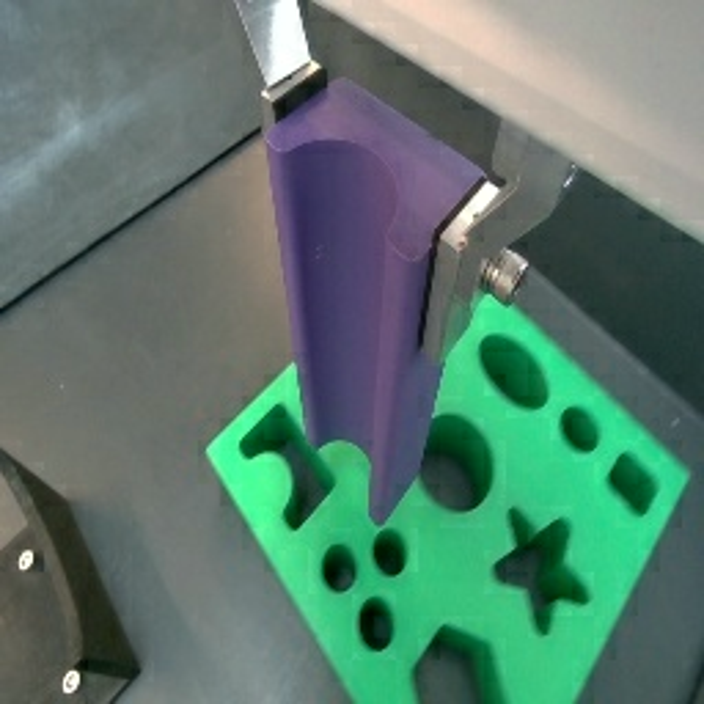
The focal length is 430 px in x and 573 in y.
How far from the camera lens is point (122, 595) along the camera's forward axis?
298 mm

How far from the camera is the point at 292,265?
15.1 cm

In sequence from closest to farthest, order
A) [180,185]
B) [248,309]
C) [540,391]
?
[540,391] → [248,309] → [180,185]

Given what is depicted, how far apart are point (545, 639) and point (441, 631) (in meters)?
0.058

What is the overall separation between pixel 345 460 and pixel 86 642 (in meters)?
0.163

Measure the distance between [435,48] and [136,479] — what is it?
1.085 ft

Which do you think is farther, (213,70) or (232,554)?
(213,70)

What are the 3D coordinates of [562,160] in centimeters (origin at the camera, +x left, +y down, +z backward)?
(-4.4, -2.9, -8.6)

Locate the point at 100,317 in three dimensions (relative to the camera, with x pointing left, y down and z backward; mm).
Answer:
(226, -24, -395)

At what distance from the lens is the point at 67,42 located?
1.339 ft

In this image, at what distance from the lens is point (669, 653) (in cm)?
28.1

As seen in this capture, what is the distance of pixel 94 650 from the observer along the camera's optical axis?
235 millimetres

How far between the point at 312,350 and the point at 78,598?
0.193 metres

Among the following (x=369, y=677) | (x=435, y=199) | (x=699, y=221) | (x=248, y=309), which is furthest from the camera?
(x=248, y=309)

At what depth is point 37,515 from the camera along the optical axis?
0.262 m

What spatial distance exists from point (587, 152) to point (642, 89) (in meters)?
0.010

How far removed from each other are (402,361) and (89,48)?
1.486 feet

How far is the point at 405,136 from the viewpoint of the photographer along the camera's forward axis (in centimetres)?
12.5

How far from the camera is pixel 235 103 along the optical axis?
491mm

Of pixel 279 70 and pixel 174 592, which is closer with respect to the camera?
pixel 279 70

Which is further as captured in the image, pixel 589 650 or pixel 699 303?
pixel 699 303

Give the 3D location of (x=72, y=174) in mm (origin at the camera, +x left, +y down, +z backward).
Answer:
(267, -131, -418)

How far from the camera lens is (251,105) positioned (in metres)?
0.502
